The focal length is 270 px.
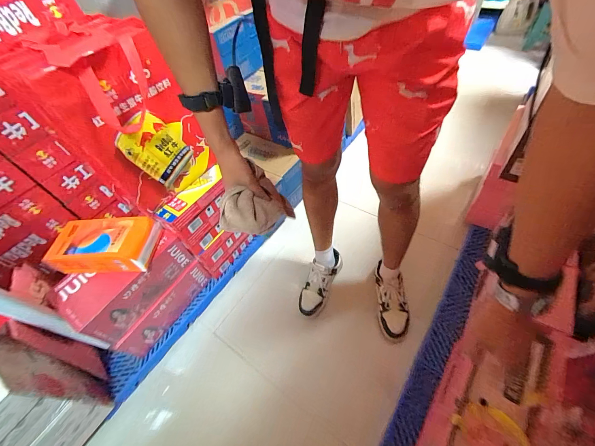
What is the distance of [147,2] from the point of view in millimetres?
333

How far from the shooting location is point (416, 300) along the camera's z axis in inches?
54.31

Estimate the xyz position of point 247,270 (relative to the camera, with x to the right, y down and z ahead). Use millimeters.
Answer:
(-221, 207, 1192)

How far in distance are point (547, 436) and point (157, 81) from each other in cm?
109.2

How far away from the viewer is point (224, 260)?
111.7cm

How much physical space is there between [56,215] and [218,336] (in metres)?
0.730

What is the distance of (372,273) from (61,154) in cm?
116.5

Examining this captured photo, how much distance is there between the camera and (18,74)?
22.76 inches

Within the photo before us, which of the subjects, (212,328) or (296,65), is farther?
(212,328)

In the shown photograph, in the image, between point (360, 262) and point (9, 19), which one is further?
point (360, 262)

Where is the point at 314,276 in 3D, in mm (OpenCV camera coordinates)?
(64, 199, 1006)

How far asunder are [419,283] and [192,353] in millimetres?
1105

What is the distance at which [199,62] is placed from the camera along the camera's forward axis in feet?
1.301

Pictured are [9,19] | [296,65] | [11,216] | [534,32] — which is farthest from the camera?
[534,32]

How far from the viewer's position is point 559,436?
0.473 metres

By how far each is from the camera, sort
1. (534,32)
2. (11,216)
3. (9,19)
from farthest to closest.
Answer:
(534,32)
(11,216)
(9,19)

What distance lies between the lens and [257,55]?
1162 mm

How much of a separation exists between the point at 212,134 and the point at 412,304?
1.293 m

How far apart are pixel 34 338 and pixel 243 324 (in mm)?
615

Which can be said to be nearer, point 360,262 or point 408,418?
point 408,418

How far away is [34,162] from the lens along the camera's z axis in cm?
84.6

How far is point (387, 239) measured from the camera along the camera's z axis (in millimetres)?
862

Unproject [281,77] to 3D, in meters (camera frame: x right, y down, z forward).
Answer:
(-0.032, -0.300, 0.560)
